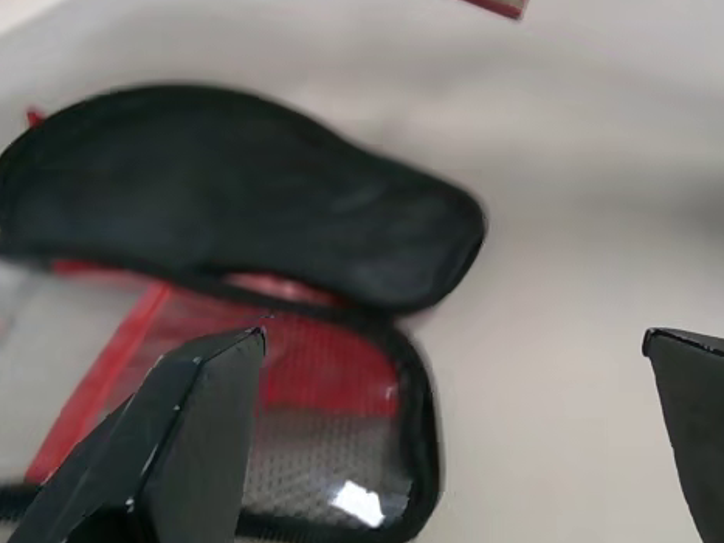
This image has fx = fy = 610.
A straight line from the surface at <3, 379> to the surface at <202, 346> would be 21.8 centimetres long.
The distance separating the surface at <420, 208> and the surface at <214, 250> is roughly 10.6 centimetres.
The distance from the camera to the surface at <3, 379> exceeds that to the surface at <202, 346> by 17.5 centimetres.
